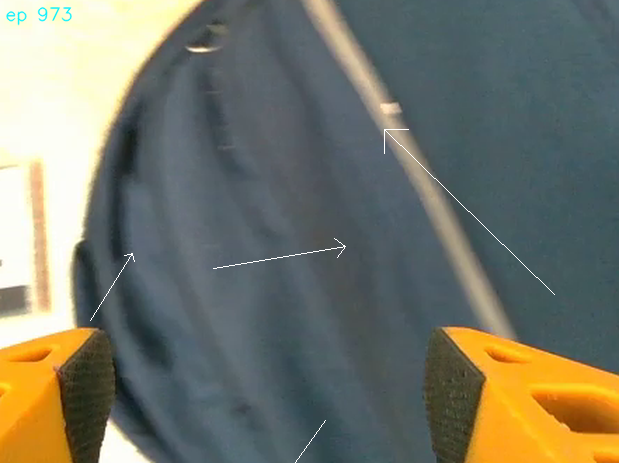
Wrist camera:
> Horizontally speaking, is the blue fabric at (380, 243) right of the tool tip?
Yes.
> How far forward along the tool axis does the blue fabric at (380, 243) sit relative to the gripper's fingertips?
Approximately 9.2 centimetres.
